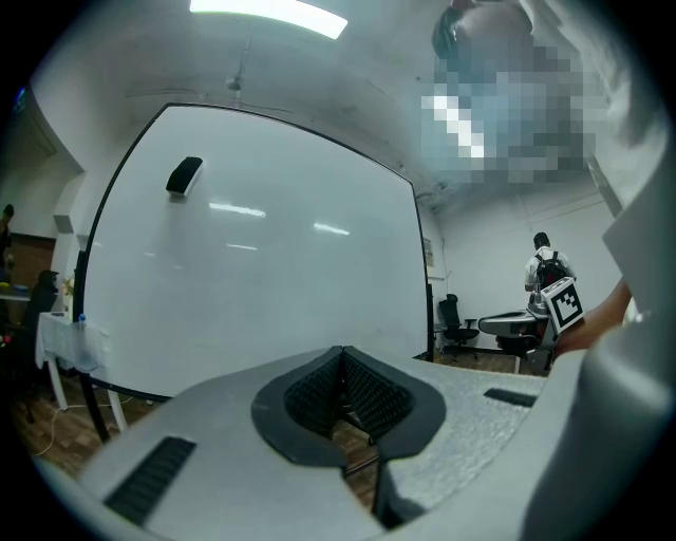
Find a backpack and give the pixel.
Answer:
[545,268]

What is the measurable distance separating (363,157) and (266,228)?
0.567 meters

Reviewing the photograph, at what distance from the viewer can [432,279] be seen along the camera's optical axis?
113.03 inches

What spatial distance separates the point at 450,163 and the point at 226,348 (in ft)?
11.674

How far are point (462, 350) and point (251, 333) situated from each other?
3.634m

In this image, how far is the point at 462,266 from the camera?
285.3 centimetres

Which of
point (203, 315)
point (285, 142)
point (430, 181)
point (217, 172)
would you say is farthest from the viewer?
point (430, 181)

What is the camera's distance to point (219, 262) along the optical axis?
12.77 inches

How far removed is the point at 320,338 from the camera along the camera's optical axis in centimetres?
41.5

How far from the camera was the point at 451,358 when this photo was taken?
2.216 m

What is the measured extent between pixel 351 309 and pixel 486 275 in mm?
3332

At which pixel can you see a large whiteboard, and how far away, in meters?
(252, 264), 0.364 meters

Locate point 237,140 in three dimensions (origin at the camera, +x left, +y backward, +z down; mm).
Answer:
(328, -374, -415)

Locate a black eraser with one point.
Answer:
[185, 175]

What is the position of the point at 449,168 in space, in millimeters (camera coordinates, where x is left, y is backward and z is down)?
(-1989, -2297, -1848)

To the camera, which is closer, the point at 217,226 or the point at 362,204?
the point at 217,226

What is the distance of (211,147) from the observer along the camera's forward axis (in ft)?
1.091

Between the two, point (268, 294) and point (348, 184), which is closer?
point (268, 294)

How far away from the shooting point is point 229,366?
0.295 m

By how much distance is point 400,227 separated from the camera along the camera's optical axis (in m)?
0.682
